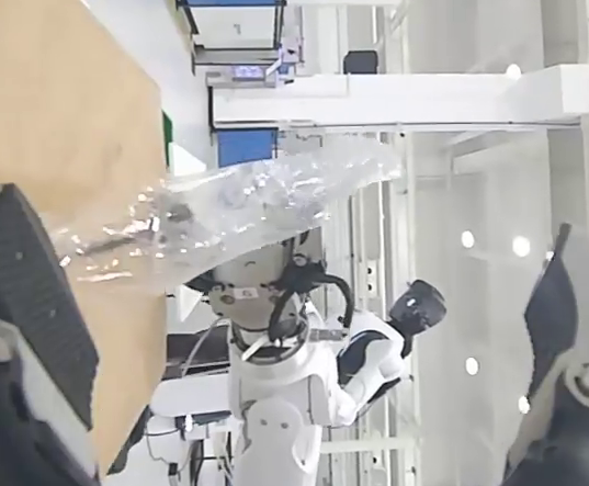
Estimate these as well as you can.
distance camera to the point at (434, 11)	721 cm
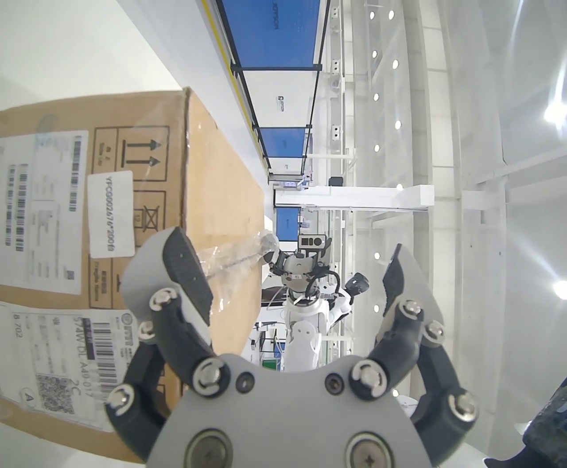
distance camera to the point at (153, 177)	12 cm
